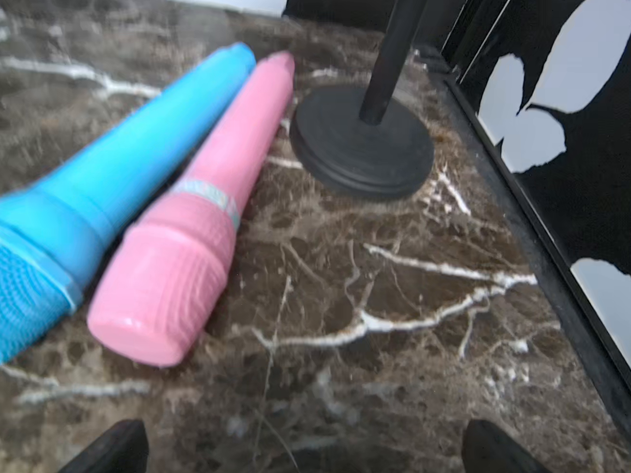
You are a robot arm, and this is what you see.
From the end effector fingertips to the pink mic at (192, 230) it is 82mm.
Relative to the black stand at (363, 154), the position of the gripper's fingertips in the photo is lower.
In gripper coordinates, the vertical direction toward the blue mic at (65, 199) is up.
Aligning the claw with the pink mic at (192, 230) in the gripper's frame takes 45mm to the left and 34mm up.
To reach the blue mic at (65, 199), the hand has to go left.
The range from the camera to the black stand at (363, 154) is 222mm.
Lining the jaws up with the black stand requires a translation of 42mm to the right and 41mm up.
